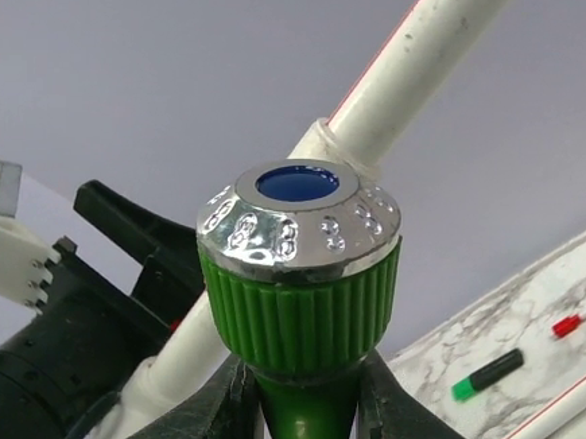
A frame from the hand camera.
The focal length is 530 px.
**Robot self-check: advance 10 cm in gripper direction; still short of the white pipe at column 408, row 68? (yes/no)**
no

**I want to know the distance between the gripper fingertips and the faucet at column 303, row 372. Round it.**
5 cm from the fingertips.

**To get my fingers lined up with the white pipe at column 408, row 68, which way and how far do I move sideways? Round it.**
Looks like 3 cm to the right.

